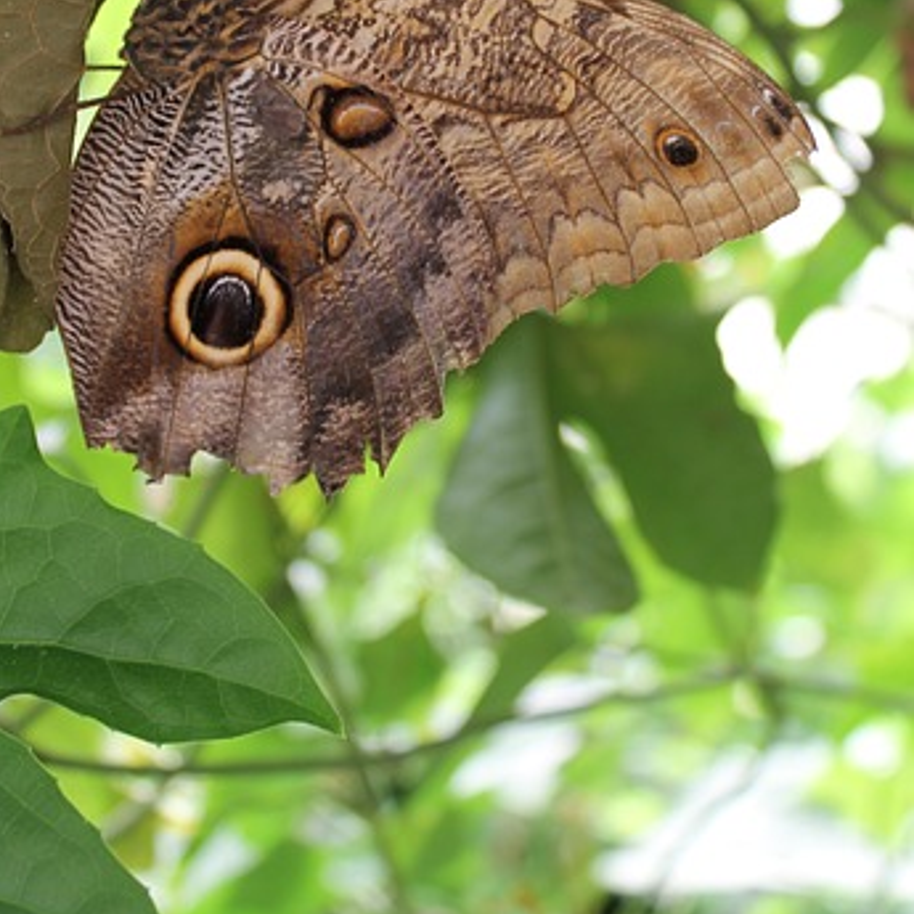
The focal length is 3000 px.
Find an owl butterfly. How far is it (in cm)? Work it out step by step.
Location: (382, 194)
Endpoints: (59, 305), (748, 62)
Size in pixels = √((748 - 59)² + (305 - 62)²) = 731 px
Physical size ≈ 9.2 cm
Distance from the camera = focal length · physical size / size in pixels = 3000 · 9.2 / 731 = 37.8 cm
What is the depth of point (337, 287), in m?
0.38
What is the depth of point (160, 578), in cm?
35.5
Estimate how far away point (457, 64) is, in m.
0.38
